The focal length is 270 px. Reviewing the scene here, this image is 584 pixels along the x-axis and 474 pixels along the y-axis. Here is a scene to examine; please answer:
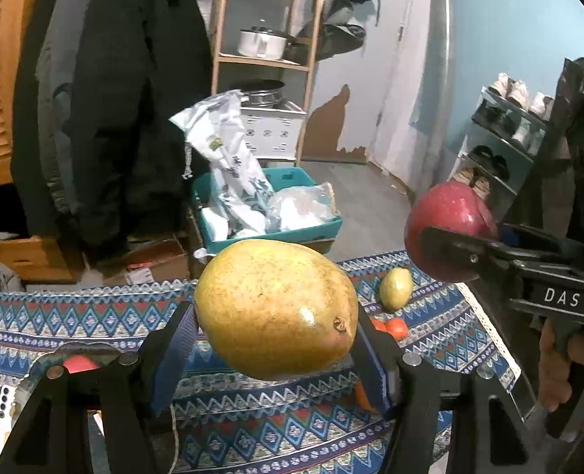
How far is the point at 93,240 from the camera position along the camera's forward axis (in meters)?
0.489

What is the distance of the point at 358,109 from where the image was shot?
5.568 ft

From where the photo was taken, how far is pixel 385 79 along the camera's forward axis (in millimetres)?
1583

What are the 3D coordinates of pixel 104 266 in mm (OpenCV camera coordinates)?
(-594, 97, 705)

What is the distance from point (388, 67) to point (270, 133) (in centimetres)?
137.2

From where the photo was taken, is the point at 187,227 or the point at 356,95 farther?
the point at 356,95

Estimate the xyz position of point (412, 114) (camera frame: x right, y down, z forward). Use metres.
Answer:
(0.842, -0.830, 1.589)

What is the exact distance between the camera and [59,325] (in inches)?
11.43

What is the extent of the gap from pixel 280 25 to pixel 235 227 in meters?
0.813

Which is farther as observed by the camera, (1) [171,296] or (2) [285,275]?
(1) [171,296]

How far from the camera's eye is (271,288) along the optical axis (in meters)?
0.084

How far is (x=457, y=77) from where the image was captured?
1136 mm

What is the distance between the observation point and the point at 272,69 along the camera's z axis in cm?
91.1

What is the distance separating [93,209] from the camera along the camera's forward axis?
1.494ft

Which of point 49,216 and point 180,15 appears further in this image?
point 180,15

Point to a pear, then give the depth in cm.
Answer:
(277, 309), 8.1 cm

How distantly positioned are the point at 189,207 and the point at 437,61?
1.658m

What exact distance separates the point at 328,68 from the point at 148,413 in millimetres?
1779
